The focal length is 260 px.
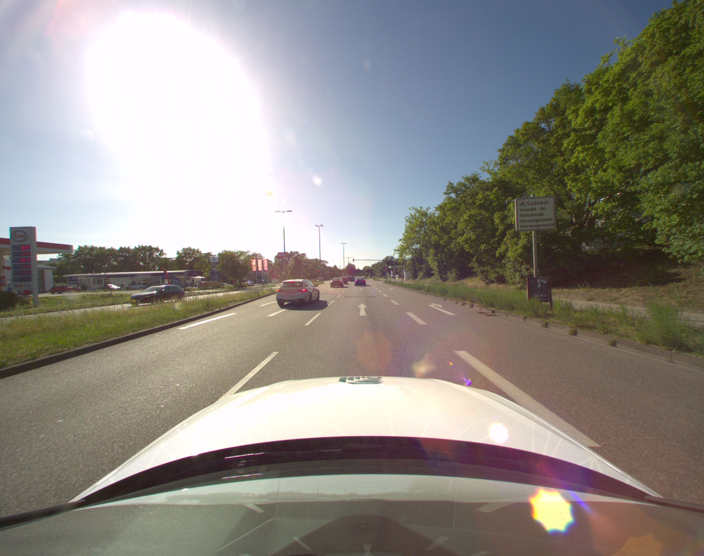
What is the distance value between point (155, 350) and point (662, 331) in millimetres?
9925

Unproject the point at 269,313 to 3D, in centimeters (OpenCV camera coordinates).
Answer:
(-373, 155, 1118)

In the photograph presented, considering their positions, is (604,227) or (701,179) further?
(604,227)

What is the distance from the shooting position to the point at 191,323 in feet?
29.3

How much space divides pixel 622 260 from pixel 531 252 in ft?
14.3

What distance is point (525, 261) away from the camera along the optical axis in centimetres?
1536

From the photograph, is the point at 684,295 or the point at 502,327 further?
the point at 684,295

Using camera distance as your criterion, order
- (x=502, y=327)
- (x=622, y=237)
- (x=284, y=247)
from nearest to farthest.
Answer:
(x=502, y=327)
(x=622, y=237)
(x=284, y=247)

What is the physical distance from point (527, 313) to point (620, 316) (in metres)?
2.30

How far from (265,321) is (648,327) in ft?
31.7

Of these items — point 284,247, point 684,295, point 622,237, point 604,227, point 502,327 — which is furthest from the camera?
point 284,247

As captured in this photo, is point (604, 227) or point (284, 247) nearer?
point (604, 227)

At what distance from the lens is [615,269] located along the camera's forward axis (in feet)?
42.2

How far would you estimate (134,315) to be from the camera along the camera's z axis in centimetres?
880

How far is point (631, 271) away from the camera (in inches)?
469

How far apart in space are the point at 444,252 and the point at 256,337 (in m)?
29.1

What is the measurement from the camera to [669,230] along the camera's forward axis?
32.0ft

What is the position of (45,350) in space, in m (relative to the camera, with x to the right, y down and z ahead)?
(-6.06, 1.41, 5.12)

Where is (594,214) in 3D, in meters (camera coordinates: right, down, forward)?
(12.51, -3.22, 13.89)

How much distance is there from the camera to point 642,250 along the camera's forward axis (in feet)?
44.1

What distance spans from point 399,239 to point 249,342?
1812 inches

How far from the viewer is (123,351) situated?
5536mm

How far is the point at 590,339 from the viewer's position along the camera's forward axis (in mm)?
6109
